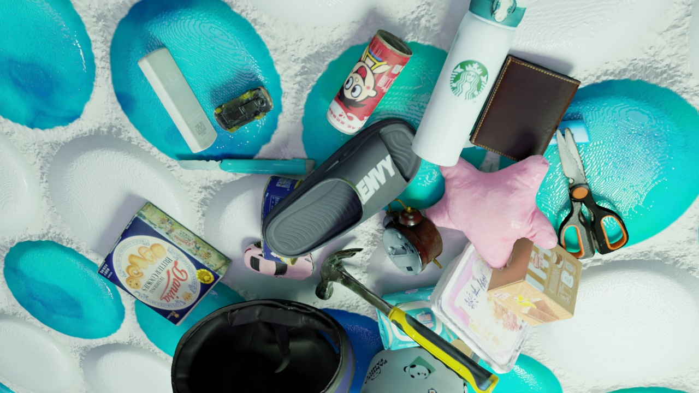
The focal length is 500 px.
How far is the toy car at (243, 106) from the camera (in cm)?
71.5
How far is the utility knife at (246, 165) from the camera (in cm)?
77.5
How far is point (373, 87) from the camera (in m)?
0.628
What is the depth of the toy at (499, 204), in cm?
69.6
